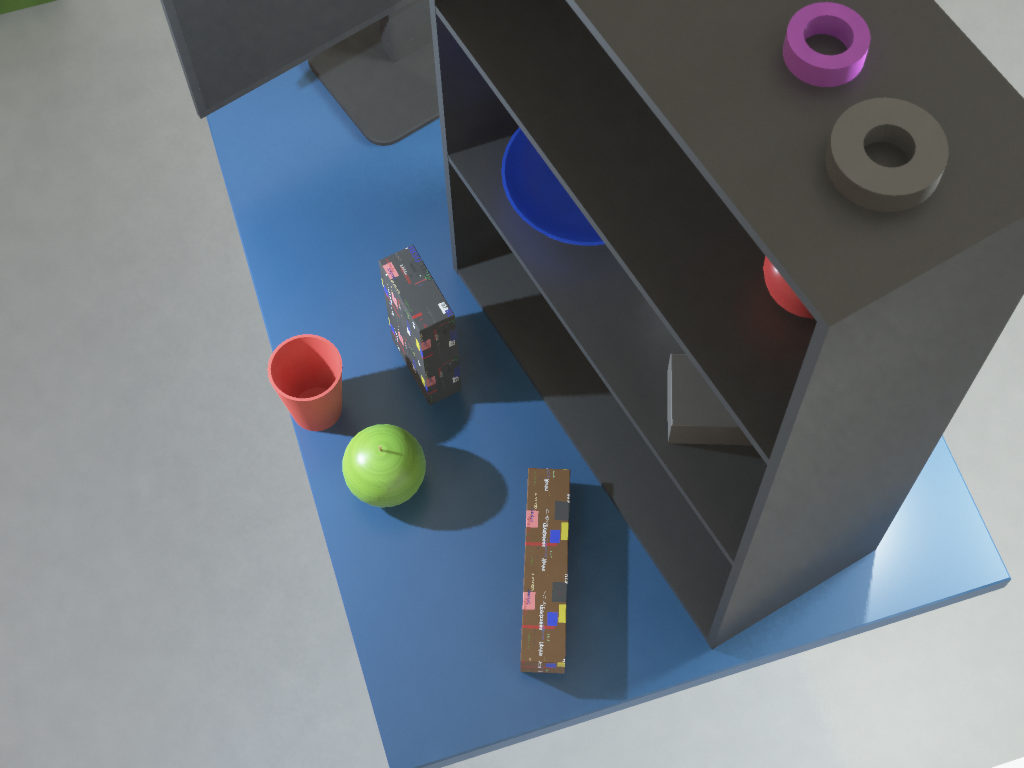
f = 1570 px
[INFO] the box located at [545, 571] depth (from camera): 5.1 ft
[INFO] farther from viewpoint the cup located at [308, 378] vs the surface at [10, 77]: The surface at [10, 77]
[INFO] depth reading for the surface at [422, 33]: 6.0 ft
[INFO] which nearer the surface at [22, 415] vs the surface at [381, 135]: The surface at [381, 135]
